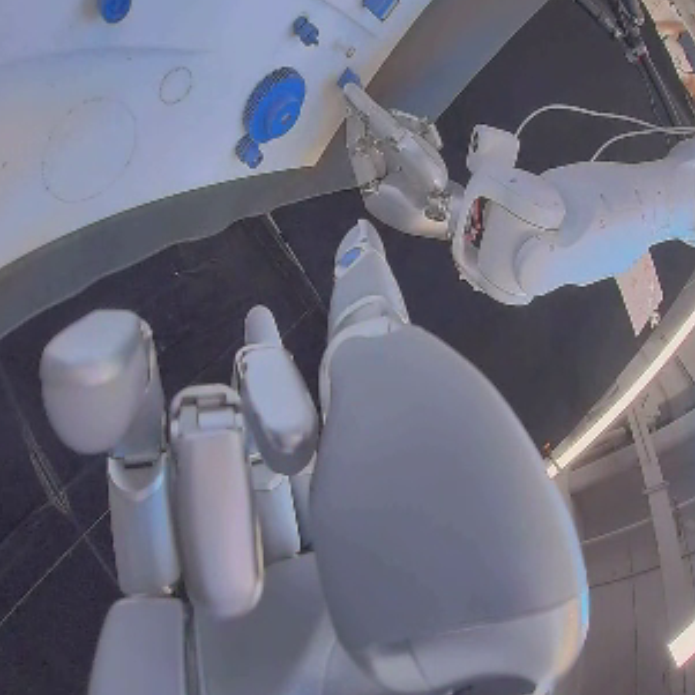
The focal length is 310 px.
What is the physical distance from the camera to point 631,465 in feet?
6.903

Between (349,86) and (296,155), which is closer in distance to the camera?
(349,86)

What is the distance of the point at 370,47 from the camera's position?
0.905 ft

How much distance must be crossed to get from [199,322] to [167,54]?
0.647m

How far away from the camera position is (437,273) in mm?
1031

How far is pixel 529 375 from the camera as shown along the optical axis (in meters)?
1.035

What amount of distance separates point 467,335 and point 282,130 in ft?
3.060

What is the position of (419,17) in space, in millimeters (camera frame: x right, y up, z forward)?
(79, 304, 278)

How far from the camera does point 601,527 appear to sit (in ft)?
6.947

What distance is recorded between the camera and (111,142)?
14.8cm

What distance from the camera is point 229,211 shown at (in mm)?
342

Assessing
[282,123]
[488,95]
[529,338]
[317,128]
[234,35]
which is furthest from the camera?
[529,338]

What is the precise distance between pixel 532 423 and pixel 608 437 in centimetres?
209.2

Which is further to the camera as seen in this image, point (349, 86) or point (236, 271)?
point (236, 271)

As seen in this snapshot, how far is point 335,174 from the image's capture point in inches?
20.13

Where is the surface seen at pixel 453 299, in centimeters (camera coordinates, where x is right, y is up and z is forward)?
(36.6, 13.6, 103.7)

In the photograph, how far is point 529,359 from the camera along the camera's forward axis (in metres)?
1.028

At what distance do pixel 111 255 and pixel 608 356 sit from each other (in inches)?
57.10

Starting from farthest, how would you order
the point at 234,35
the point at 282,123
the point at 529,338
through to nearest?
the point at 529,338, the point at 282,123, the point at 234,35

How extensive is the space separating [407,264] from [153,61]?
960 mm

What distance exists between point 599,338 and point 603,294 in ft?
0.451

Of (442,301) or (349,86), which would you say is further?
(442,301)

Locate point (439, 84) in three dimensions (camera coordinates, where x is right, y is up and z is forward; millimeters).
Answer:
(171, 401, 499)
